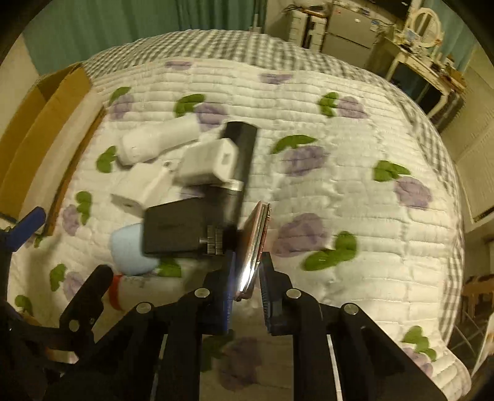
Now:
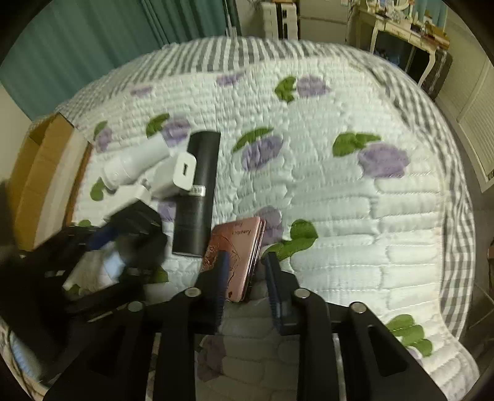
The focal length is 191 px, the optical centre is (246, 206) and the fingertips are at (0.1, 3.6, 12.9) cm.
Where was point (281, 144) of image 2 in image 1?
[325, 156]
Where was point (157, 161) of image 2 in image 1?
[184, 144]
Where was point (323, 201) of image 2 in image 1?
[366, 218]
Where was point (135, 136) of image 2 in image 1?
[161, 111]
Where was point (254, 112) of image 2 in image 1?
[294, 118]
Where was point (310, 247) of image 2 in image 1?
[352, 258]
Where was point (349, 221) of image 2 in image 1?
[386, 240]
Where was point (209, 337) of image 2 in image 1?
[235, 344]
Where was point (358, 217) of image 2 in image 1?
[393, 238]
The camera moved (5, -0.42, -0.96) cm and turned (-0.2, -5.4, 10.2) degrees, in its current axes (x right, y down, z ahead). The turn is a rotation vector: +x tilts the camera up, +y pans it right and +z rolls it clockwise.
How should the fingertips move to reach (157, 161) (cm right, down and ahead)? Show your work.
Same point in image 1: (184, 144)
Lens distortion: too large to triangulate
Depth by eye ≈ 22.6 cm
Right of the camera ≈ -11.6 cm
Down from the camera ≈ -6.0 cm
From the fingertips = (right, down, depth) - fingertips = (-11.6, -6.0, 22.6) - (0.1, 3.6, 12.9) = (-11.7, -9.6, 9.7) cm
Between the fingers? no
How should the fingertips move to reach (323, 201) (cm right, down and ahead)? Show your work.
Same point in image 1: (366, 218)
Lens distortion: too large to triangulate
Depth by eye ≈ 12.8 cm
Right of the camera ≈ 5.5 cm
Down from the camera ≈ -0.4 cm
From the fingertips = (right, down, depth) - fingertips = (5.5, -0.4, 12.8) - (0.1, 3.6, 12.9) = (5.4, -4.0, -0.1) cm
Between the fingers? no
